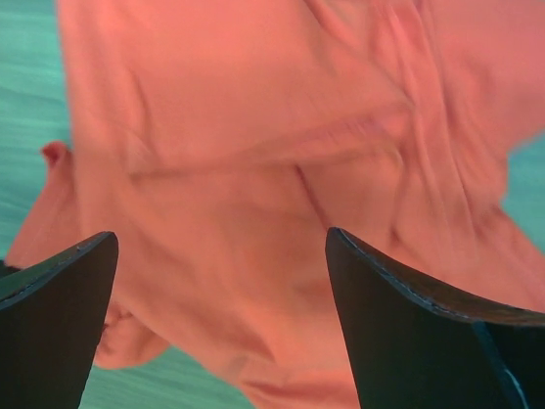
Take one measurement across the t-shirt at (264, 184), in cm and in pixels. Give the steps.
Physical size ~ 30.1 cm
Edges: (44, 156), (508, 217)
Size in pixels = sqrt((508 - 44)**2 + (217 - 156)**2) = 468 px
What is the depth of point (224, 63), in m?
0.22
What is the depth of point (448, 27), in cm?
20.4
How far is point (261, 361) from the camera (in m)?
0.23
